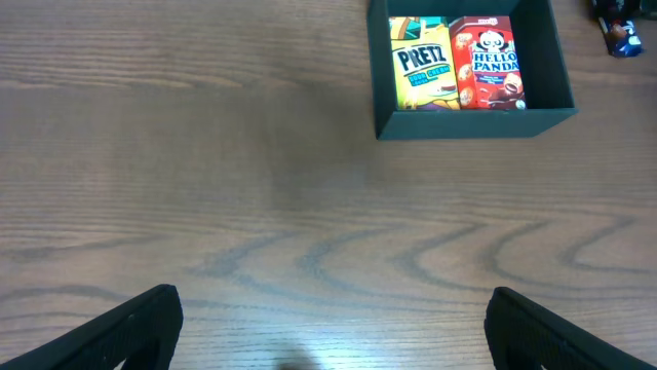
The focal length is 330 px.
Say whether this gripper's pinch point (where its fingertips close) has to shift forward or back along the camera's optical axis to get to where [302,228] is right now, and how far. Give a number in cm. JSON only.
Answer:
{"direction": "forward", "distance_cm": 28.0}

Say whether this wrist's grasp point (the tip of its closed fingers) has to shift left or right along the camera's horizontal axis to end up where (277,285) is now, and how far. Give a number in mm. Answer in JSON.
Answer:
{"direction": "left", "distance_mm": 56}

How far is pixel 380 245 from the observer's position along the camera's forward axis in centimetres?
37.6

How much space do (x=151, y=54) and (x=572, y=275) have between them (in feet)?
1.872

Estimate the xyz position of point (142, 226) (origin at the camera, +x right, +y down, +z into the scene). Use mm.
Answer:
(-207, 45, 364)

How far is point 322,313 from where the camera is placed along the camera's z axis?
355 millimetres

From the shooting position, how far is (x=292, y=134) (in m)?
0.400

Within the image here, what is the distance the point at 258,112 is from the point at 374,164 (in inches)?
6.03

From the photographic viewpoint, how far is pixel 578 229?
0.396 meters

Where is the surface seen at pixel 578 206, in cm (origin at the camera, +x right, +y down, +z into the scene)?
(30.3, 2.6, 40.3)

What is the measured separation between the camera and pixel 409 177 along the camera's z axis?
397 millimetres

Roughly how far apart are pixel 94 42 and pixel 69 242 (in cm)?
24.5

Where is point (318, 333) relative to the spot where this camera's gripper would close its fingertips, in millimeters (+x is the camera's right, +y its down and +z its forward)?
(-11, 123, 256)

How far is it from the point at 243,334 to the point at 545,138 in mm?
430

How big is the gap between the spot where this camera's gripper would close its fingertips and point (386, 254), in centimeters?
29.0

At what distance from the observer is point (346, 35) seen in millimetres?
436

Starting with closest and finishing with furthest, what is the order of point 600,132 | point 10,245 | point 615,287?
1. point 10,245
2. point 615,287
3. point 600,132

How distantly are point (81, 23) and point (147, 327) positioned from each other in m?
0.492

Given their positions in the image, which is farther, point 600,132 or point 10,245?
point 600,132

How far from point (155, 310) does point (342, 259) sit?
0.297m

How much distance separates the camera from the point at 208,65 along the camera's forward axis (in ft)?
1.357

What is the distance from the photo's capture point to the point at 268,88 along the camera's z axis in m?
0.411

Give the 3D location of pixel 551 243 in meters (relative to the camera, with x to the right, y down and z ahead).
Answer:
(0.261, 0.068, 0.390)

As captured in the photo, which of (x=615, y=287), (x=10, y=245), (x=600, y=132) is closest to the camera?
(x=10, y=245)

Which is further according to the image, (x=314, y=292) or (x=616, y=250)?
(x=616, y=250)

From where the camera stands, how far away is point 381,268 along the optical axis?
14.58 inches

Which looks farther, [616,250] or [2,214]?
[616,250]
